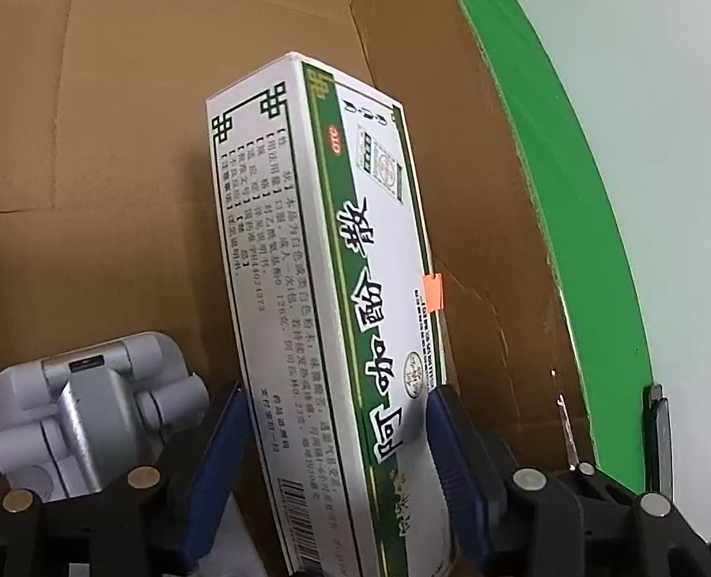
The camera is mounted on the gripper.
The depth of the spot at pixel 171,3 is 0.160m.
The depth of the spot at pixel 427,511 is 0.120m.
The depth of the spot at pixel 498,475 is 0.082m.
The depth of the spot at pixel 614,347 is 0.398m.
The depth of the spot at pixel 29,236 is 0.111m.
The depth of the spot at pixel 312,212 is 0.103m.
